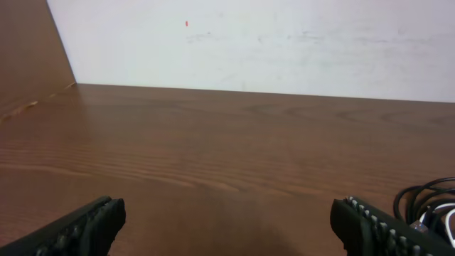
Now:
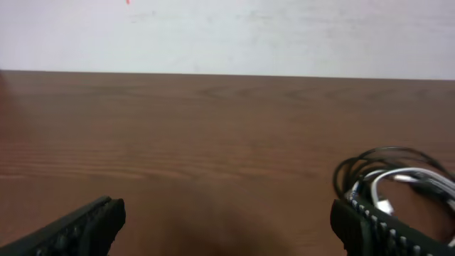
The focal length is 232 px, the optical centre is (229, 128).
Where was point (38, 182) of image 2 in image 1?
[101, 180]
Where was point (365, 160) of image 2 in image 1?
[433, 190]
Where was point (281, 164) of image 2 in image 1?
[332, 186]
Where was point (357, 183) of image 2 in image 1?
[424, 214]
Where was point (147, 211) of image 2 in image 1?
[195, 219]
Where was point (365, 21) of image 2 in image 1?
[428, 41]
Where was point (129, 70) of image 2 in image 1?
[181, 86]
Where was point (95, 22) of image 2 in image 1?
[157, 42]
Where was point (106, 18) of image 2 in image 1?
[166, 39]
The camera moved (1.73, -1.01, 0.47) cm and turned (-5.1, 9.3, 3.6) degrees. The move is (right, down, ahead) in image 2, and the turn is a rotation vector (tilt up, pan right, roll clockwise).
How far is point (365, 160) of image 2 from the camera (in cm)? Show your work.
Same point in image 1: (433, 190)
Lens distortion: small
Corrected for the turn = (433, 190) rotated by (5.1, -9.3, -3.6) degrees = (374, 152)
Shift in x = 374 − 365 = 9 px, too small to triangulate
Depth ≈ 36.5 cm
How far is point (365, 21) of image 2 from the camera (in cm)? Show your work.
Same point in image 1: (428, 41)
Lens distortion: small
Corrected for the turn = (428, 41) rotated by (5.1, -9.3, -3.6) degrees = (370, 18)
Shift in x = 370 − 365 = 5 px, too small to triangulate
Depth ≈ 54.5 cm
